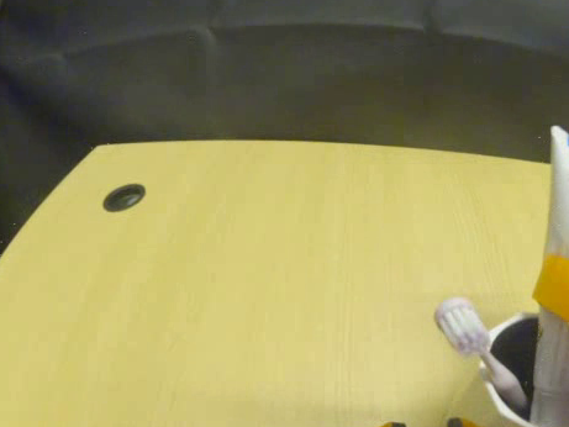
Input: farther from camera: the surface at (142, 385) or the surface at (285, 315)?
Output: the surface at (285, 315)
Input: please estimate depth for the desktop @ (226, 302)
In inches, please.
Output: about 12.6 in
